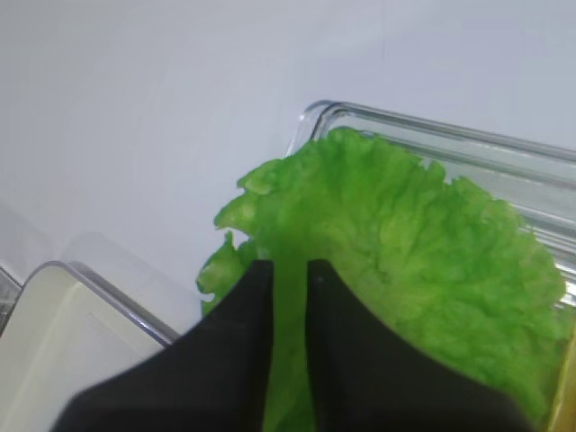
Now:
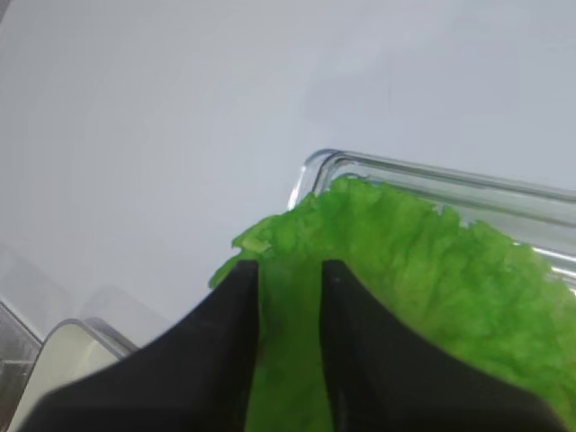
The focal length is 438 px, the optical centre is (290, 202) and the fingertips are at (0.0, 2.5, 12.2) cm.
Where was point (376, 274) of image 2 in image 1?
[364, 221]
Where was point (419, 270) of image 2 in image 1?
[404, 219]
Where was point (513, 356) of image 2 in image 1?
[483, 299]
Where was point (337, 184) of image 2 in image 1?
[334, 135]
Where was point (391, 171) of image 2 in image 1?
[386, 123]
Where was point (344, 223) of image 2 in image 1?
[338, 170]
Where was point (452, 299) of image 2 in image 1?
[432, 246]
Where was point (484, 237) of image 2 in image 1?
[465, 192]
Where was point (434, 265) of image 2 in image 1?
[417, 216]
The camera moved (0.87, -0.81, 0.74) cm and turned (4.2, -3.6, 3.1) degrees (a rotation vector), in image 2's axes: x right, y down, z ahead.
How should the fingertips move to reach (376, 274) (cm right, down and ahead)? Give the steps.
Match in image 1: (364, 221)
Lens distortion: small
With the camera's turn undone = (364, 221) rotated by (-4.2, 3.6, -3.1) degrees = (395, 249)
Disparity in y = 249 − 274 = -25 px
Pixels from centre = 249 − 202 = 47 px
Depth = (focal length × move down − pixels from centre × move ahead) / disparity = (438 × (-0.81) − 47 × 0.74) / (-25) = (-354.78 − 34.78) / (-25) = -389.56 / (-25) = 15.6 cm
Right of the camera = (x − centre x) × depth / focal length = (376 − 290) × 15.6 / 438 = 3.1 cm
Down from the camera = (y − centre y) × depth / focal length = (274 − 202) × 15.6 / 438 = 2.6 cm
Offset = (right, down, depth) − fingertips = (3.1, 2.6, 15.6) − (0.0, 2.5, 12.2) = (3.1, 0.1, 3.4) cm
Between the fingers? no
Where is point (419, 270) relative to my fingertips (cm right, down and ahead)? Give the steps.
Match in image 1: (404, 219)
Lens distortion: small
With the camera's turn undone = (404, 219) rotated by (-4.2, 3.6, -3.1) degrees = (436, 245)
Disparity in y = 245 − 270 = -25 px
Pixels from centre = 245 − 202 = 43 px
Depth = (focal length × move down − pixels from centre × move ahead) / disparity = (438 × (-0.81) − 43 × 0.74) / (-25) = (-354.78 − 31.82) / (-25) = -386.6 / (-25) = 15.5 cm
Right of the camera = (x − centre x) × depth / focal length = (419 − 290) × 15.5 / 438 = 4.6 cm
Down from the camera = (y − centre y) × depth / focal length = (270 − 202) × 15.5 / 438 = 2.4 cm
Offset = (right, down, depth) − fingertips = (4.6, 2.4, 15.5) − (0.0, 2.5, 12.2) = (4.6, -0.1, 3.3) cm
Between the fingers? no
